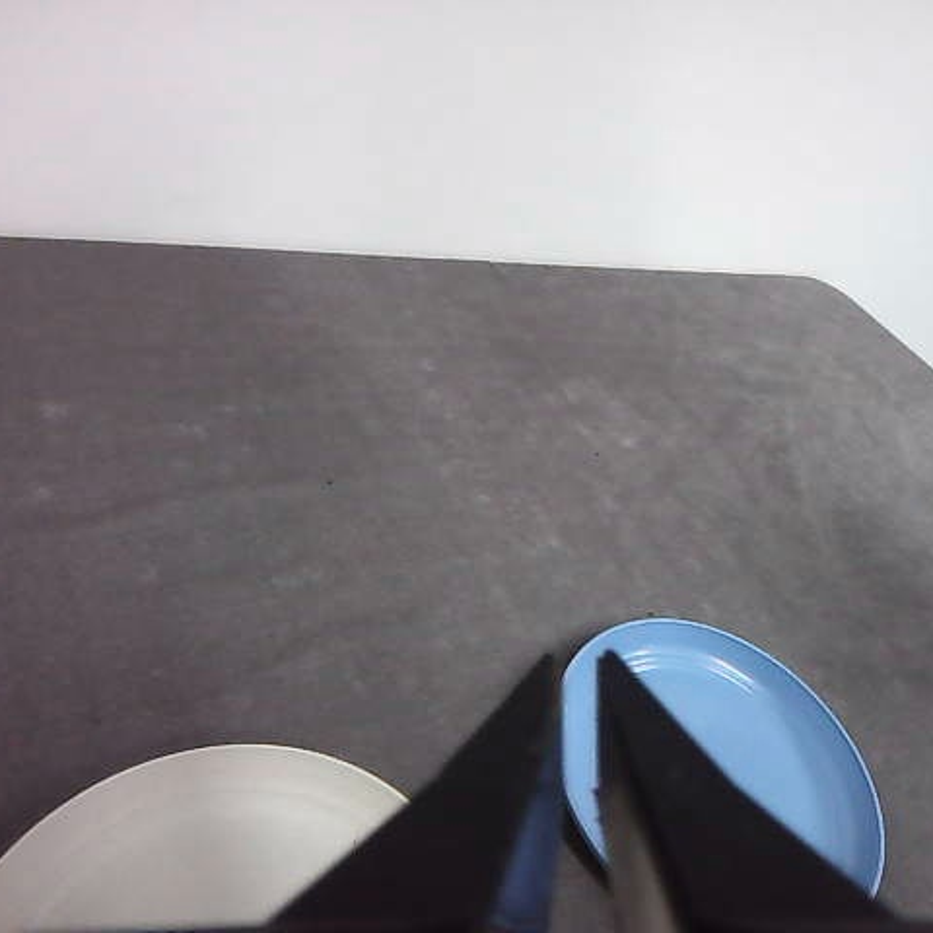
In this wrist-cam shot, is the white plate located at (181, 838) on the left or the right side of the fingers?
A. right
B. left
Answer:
B
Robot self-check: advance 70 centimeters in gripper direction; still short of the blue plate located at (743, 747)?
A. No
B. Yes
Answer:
A
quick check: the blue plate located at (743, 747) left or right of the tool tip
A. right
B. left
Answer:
A
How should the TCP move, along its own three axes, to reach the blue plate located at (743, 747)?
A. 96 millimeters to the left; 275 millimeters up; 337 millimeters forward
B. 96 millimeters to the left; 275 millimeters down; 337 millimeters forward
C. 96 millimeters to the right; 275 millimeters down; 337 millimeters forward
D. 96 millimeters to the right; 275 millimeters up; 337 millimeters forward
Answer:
C
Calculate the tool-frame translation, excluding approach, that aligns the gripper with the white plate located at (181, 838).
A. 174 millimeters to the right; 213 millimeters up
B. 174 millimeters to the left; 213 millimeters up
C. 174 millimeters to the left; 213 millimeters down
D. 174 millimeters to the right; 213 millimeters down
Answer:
C
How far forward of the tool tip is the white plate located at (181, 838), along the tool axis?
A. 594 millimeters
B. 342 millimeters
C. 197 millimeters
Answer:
C
